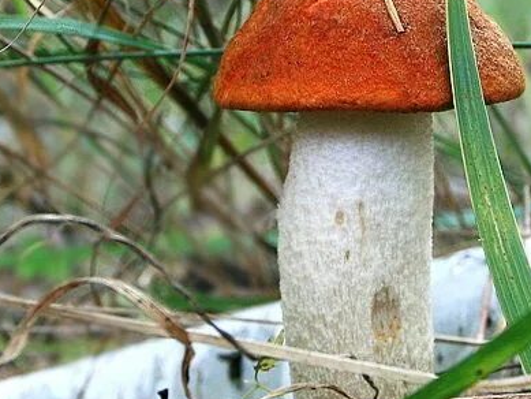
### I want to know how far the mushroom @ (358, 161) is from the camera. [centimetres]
The mushroom @ (358, 161) appears at a camera distance of 35.0 centimetres.

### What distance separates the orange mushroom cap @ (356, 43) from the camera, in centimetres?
Looking through the camera, the orange mushroom cap @ (356, 43) is about 32.3 centimetres away.

